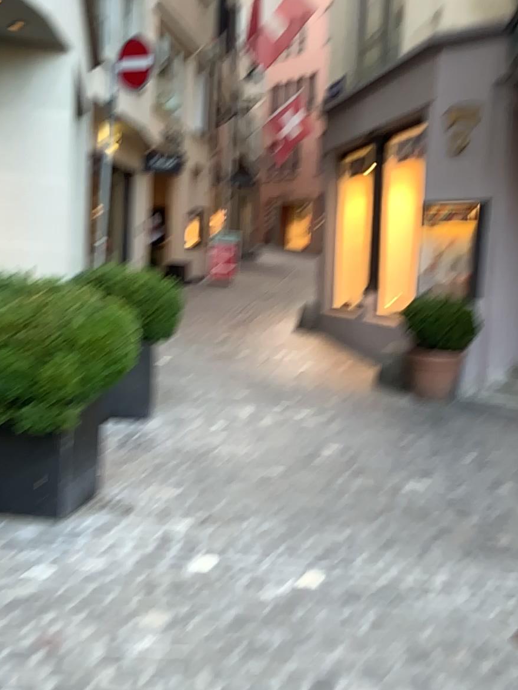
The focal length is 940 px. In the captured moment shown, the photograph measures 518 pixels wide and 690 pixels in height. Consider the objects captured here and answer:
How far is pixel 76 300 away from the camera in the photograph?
455cm

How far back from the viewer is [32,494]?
4350 millimetres

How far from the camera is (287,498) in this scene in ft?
16.0

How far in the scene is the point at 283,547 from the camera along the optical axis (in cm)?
429

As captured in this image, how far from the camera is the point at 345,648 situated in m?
3.26

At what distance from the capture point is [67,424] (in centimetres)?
432

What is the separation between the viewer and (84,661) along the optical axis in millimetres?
2981

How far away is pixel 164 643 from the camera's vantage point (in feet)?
10.4

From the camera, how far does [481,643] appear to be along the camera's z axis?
3309 millimetres
